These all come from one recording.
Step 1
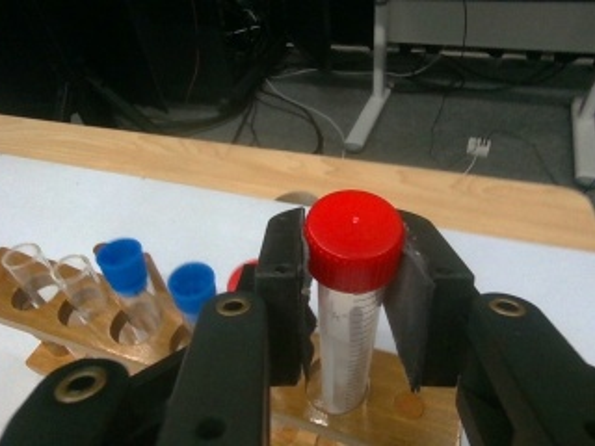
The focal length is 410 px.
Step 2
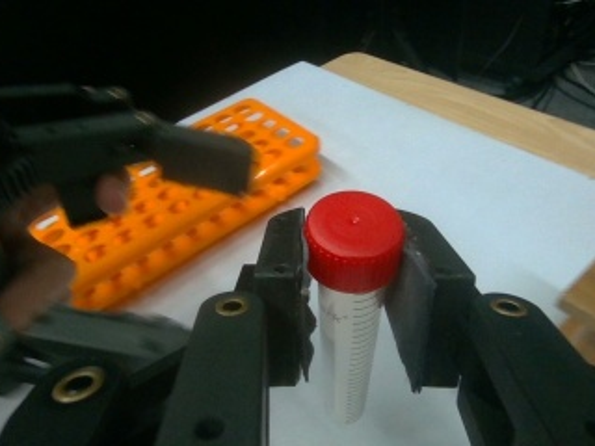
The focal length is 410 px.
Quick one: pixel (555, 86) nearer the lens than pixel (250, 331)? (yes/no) no
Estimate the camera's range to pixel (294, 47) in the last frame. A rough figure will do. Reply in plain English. Maybe 1.3 m.
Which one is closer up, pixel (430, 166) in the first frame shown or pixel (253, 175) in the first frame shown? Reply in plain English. Pixel (253, 175) in the first frame shown, by the look of it.
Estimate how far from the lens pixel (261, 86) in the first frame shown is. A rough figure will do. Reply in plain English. Close to 1.9 m.
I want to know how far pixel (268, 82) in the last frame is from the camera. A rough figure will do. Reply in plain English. Somewhere near 0.5 m.
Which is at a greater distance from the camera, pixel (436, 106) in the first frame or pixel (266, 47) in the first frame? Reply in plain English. Looks like pixel (266, 47) in the first frame.
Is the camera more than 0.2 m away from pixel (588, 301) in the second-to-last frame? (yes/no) yes
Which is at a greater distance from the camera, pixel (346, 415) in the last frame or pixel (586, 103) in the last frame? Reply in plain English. Pixel (586, 103) in the last frame sits farther back.
